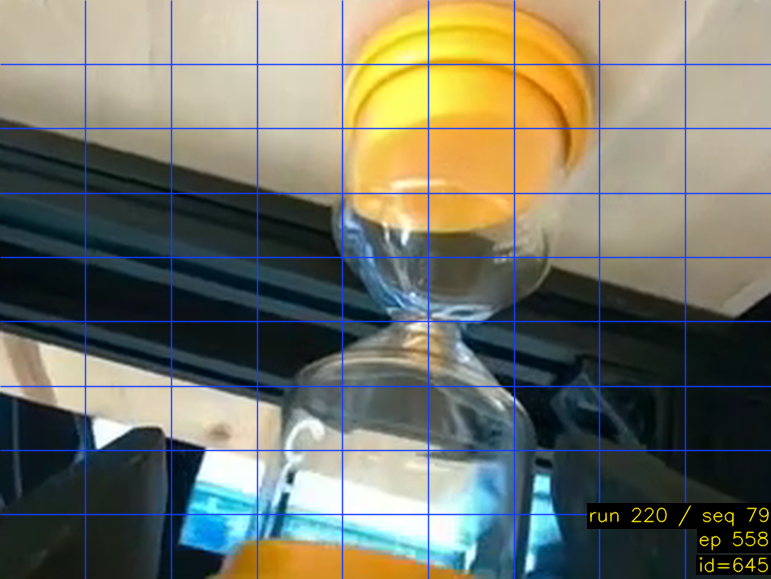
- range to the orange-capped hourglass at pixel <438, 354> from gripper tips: 0.02 metres
